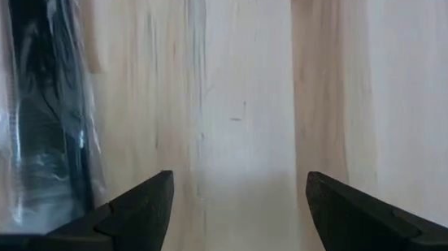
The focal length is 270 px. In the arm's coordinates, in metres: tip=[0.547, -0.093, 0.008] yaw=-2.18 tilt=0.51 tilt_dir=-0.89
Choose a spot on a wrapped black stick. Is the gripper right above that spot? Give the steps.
Wrapped black stick: at (45, 111)
Spot straight below the gripper: (233, 180)
Offset right in the picture ~ -0.083 m
Offset up in the picture ~ 0.028 m
Picture right, in the arm's axes = (cos(yaw), sin(yaw)) = (cos(-2.18), sin(-2.18)) = (-0.572, -0.820)
Picture up, in the arm's axes = (-sin(yaw), cos(yaw)) = (0.820, -0.572)
Move = offset right * picture right + offset up * picture up = -0.083 * (-0.572, -0.820) + 0.028 * (0.820, -0.572) = (0.070, 0.052) m
Target = tip + move = (0.547, -0.093) + (0.070, 0.052) = (0.617, -0.041) m
Length of the move = sqrt(0.070**2 + 0.052**2) = 0.087 m
Lined up (within 0.02 m)? 0.087 >= 0.02, so no
